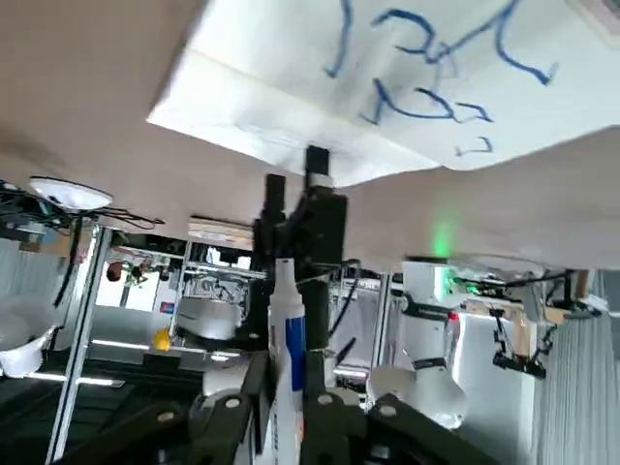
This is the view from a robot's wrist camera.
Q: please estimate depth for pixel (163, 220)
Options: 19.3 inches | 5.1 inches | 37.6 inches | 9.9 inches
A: 37.6 inches
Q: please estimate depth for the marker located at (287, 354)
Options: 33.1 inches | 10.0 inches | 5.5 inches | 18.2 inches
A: 5.5 inches
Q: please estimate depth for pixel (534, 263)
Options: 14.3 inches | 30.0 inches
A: 30.0 inches
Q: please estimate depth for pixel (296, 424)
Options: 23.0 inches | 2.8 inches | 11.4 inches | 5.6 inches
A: 5.6 inches
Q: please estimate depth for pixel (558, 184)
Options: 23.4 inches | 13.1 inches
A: 13.1 inches
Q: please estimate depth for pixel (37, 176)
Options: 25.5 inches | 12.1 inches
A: 25.5 inches
